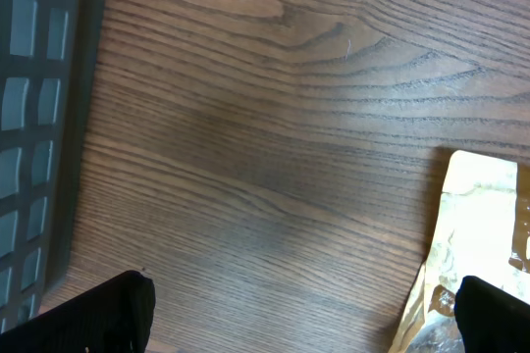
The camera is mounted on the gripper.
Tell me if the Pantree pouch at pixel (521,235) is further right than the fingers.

yes

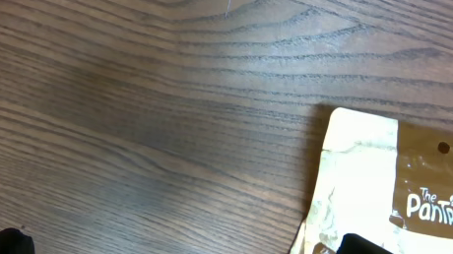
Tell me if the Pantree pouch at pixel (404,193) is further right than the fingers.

yes

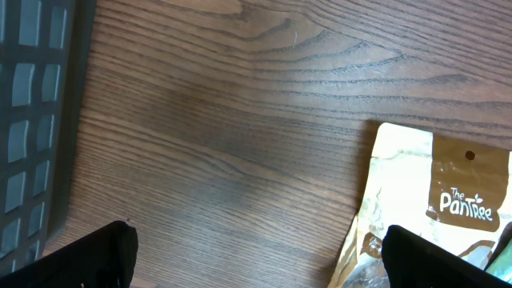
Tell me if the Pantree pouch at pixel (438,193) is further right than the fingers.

yes

